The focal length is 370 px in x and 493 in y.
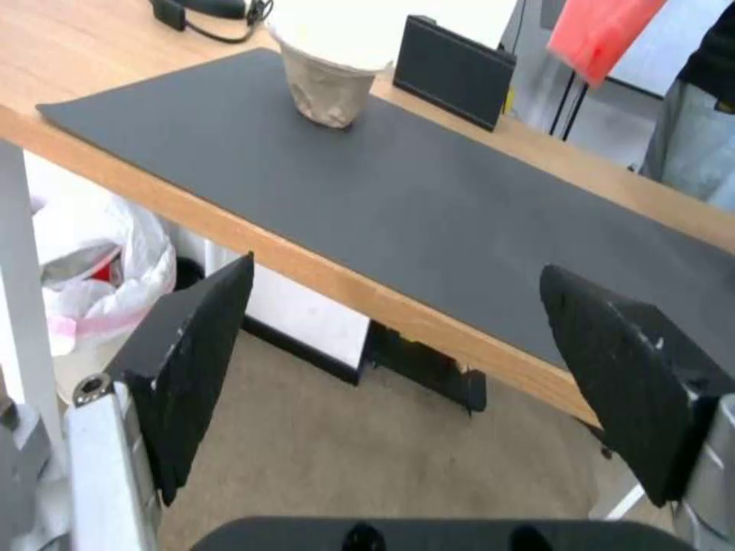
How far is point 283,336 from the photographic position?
4.141 ft

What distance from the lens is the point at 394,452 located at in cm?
112.5

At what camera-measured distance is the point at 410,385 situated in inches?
52.08

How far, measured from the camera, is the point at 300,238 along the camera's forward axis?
0.287m

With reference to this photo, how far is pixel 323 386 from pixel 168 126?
960mm

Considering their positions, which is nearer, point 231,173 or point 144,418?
point 144,418

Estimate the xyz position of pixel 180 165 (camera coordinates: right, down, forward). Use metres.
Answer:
(-0.154, -0.070, 0.308)

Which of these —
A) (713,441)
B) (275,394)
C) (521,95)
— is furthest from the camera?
(521,95)

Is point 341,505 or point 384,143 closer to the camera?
point 384,143

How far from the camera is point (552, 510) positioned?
1.139 m

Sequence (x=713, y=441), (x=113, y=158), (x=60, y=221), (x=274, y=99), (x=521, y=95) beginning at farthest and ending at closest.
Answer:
(x=521, y=95), (x=60, y=221), (x=274, y=99), (x=113, y=158), (x=713, y=441)

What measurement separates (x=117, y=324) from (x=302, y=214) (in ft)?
2.120

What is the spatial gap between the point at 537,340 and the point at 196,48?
0.521m

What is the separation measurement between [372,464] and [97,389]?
1.079 m

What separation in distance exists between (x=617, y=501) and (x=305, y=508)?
90.4cm

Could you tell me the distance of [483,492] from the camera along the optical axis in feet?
3.654

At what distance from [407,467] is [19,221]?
3.233ft

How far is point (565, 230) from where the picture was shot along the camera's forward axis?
43.8 centimetres

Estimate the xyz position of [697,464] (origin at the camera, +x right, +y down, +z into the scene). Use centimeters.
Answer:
(6.8, 2.9, 7.6)

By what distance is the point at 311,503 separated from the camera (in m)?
0.963

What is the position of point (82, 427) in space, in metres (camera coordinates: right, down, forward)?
(-0.053, 0.021, 0.069)

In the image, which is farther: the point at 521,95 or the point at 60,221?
the point at 521,95

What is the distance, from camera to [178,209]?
0.295 m
